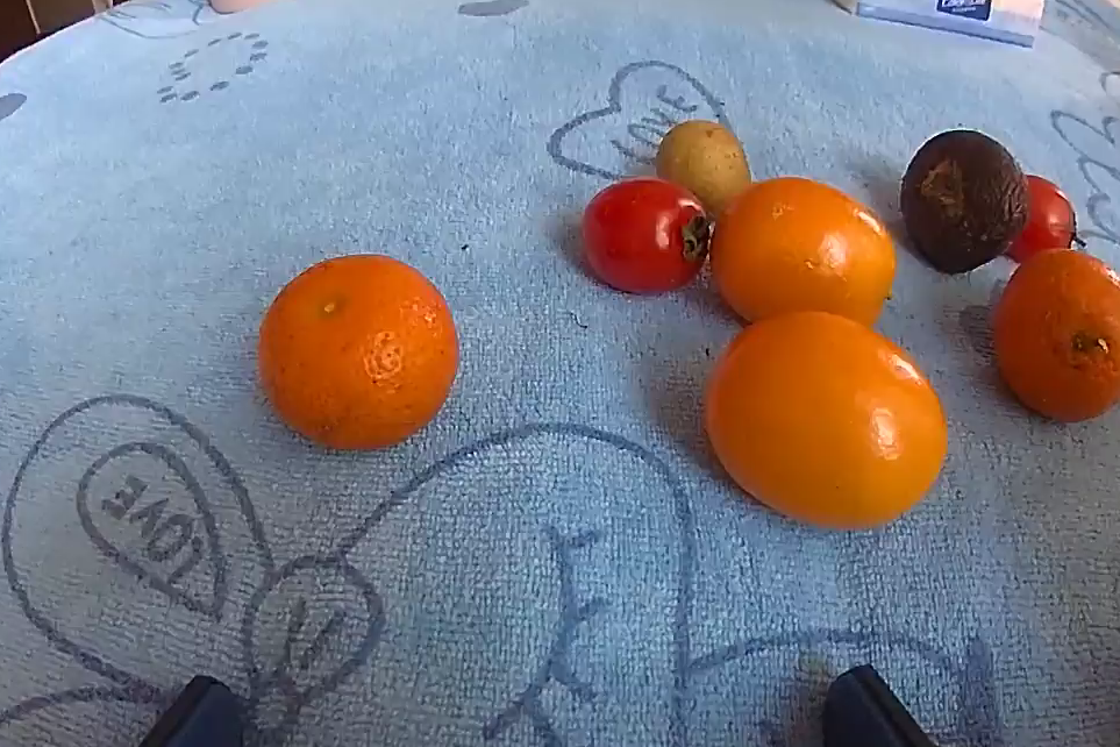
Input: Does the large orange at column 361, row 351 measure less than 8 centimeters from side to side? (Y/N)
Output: Y
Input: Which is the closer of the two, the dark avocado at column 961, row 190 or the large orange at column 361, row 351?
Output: large orange
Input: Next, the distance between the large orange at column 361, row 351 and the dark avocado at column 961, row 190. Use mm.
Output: 155
